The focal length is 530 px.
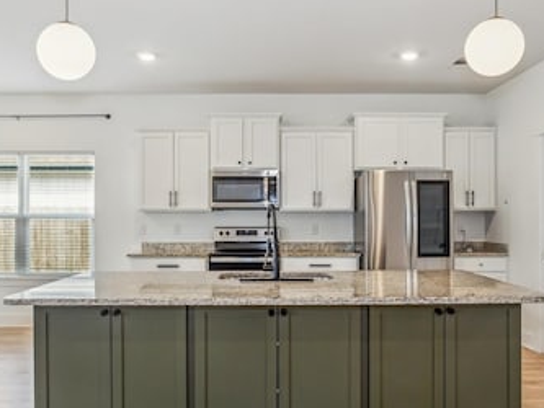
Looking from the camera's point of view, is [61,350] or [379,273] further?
[379,273]

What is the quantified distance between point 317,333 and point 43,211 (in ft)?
14.4

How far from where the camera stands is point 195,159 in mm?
5600

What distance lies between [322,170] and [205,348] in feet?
10.4

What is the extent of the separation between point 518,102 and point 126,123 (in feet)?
13.5

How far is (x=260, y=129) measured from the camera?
5563 millimetres

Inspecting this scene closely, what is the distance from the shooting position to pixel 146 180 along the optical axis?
5598 millimetres

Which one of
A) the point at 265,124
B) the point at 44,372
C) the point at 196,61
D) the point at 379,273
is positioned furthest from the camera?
the point at 265,124

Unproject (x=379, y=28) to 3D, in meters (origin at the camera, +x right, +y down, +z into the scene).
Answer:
(0.79, -1.29, 3.92)

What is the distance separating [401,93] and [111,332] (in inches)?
171

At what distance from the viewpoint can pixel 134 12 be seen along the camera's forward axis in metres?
3.61

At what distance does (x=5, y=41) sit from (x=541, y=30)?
4078mm

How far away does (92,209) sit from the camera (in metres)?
6.03

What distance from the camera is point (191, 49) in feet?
14.5

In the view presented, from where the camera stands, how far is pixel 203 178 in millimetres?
5592

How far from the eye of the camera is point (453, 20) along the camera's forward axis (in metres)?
3.75

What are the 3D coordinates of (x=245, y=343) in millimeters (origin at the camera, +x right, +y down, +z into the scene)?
(-136, 727, 2757)

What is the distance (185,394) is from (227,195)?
299 centimetres

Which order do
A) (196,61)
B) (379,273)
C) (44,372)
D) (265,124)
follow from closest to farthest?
(44,372) → (379,273) → (196,61) → (265,124)

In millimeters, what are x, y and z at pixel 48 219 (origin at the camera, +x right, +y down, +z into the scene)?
(-2527, 177, 6037)

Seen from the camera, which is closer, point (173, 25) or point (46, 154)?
point (173, 25)

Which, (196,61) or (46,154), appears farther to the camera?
(46,154)

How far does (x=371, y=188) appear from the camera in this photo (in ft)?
17.3
